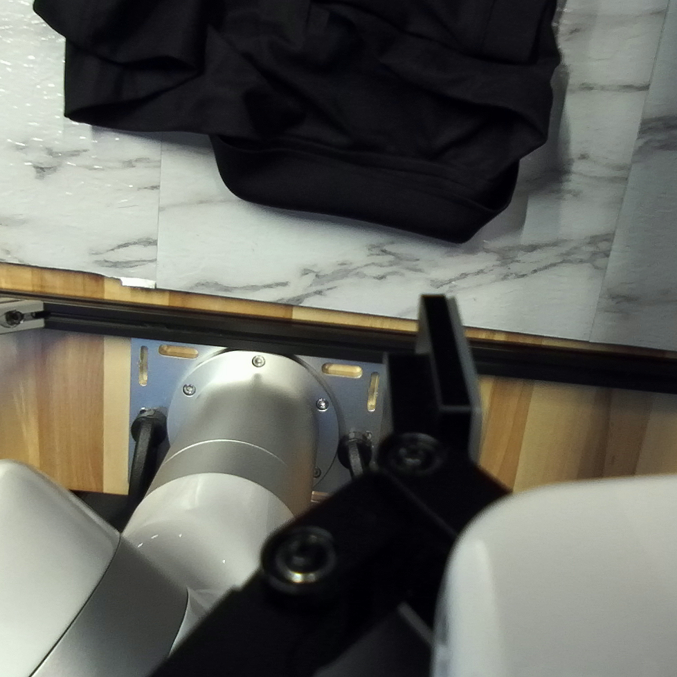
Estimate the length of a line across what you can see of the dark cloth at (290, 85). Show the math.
Actual span ≈ 29.3 cm
Endpoints: (66, 85), (549, 85)
Apparent span = 549 − 66 = 483 px
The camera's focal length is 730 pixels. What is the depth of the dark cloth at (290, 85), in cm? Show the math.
Distance from the camera = focal length × actual span / apparent span = 730 × 29.3 / 483 = 44.3 cm
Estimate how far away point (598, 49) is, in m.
0.457
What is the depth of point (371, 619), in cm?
10.4
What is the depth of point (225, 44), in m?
0.437
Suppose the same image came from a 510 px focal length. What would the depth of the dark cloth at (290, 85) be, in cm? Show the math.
Distance from the camera = focal length × actual span / apparent span = 510 × 29.3 / 483 = 30.9 cm
